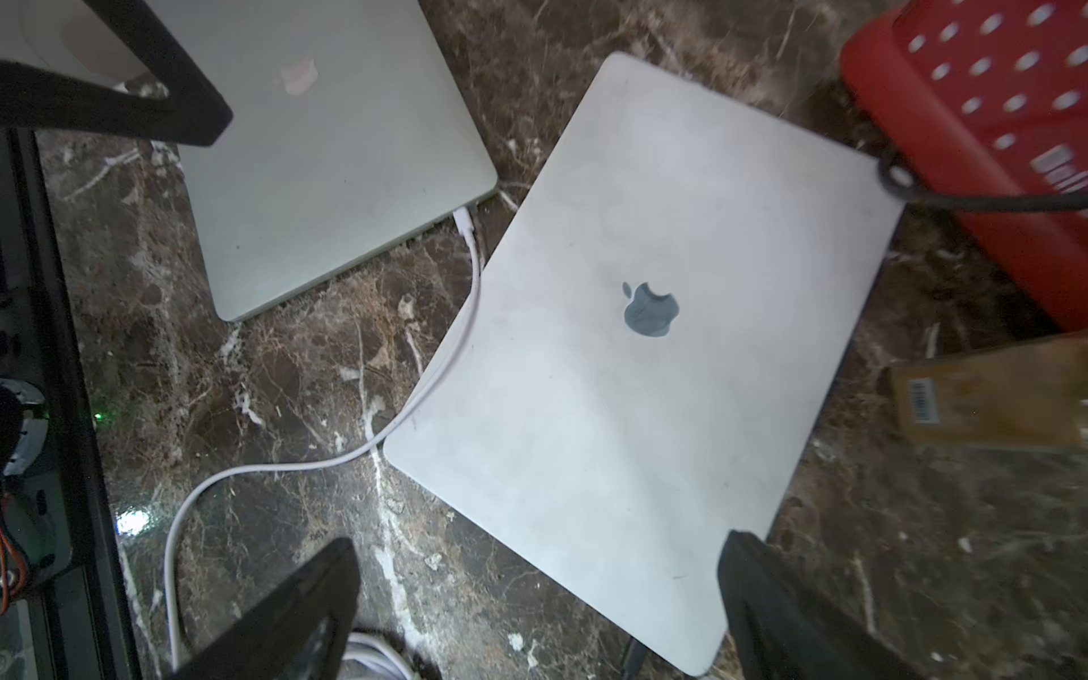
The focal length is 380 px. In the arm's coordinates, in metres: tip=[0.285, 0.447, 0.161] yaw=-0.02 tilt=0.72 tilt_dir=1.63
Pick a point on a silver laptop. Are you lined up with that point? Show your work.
Silver laptop: at (349, 154)
Spot straight below the gripper: (558, 493)
Error right in the image ≈ -0.150 m
Error up in the image ≈ 0.212 m
Image right, in the arm's axes = (cos(yaw), sin(yaw)) = (cos(-0.02), sin(-0.02)) = (1.000, -0.020)
Image up, in the arm's axes = (-sin(yaw), cos(yaw)) = (0.020, 1.000)
Move = error right · image right + error up · image up = -0.150 · (1.000, -0.020) + 0.212 · (0.020, 1.000) = (-0.146, 0.215) m
Goal = tip + move = (0.285, 0.447) + (-0.146, 0.215) = (0.139, 0.662) m
Length of the move = √((-0.146)² + 0.215²) = 0.260 m
Lined up (within 0.02 m)? 0.260 ≥ 0.02, so no
